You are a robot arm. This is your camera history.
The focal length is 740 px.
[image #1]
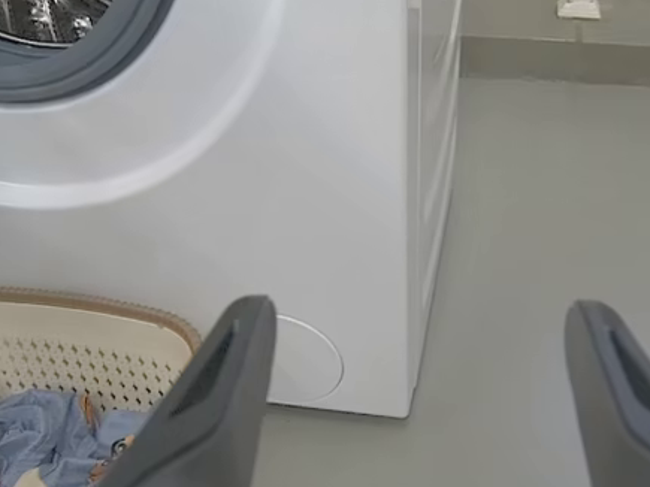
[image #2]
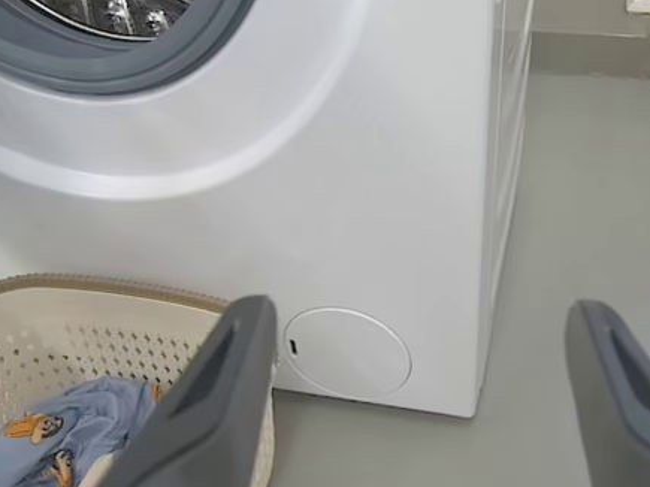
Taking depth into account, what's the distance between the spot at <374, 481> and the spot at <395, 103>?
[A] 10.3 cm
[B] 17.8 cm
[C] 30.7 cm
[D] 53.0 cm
[C]
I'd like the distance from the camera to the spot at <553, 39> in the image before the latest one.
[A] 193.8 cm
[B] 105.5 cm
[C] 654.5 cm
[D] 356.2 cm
[B]
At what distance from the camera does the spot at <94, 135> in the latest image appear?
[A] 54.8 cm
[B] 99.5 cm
[A]
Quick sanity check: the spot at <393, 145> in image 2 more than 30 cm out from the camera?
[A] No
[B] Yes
[B]
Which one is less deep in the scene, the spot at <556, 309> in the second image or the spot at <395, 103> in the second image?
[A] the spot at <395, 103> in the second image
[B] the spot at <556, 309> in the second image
[A]
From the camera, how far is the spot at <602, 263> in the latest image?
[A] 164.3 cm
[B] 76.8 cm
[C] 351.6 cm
[B]
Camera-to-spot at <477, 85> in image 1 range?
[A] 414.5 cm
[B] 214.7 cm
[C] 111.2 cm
[C]
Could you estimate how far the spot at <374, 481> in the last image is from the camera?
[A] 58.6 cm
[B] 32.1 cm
[A]
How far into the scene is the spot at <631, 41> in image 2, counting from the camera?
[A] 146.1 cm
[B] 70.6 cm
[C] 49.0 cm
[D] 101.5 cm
[D]
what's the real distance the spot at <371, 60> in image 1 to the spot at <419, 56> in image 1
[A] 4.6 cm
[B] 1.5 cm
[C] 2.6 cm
[A]
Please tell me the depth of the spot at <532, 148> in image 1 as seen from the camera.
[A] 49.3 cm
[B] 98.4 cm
[B]
